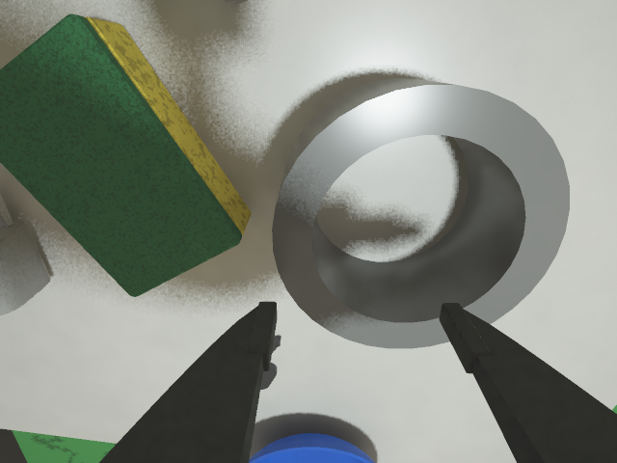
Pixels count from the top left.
<question>What's the depth of the sponge at column 114, row 155 in this frame?
A: 6.1 centimeters B: 12.7 centimeters C: 26.8 centimeters</question>
<answer>B</answer>
<question>I want the depth gap: how far behind the spot at pixel column 183, row 46 is the spot at pixel column 12, row 434?
A: 120.3 centimeters B: 58.3 centimeters</question>
<answer>A</answer>
<question>What's the distance from my viewpoint to the spot at pixel column 231, row 175?
A: 26.0 centimeters B: 6.3 centimeters C: 10.1 centimeters D: 16.2 centimeters</question>
<answer>D</answer>
<question>what is distance of the spot at pixel column 614, row 94 to the camera
A: 14.5 centimeters B: 6.6 centimeters</question>
<answer>A</answer>
<question>How far does the spot at pixel column 129, row 315 lie from the point of view of this shot?
A: 43.8 centimeters B: 20.1 centimeters</question>
<answer>B</answer>
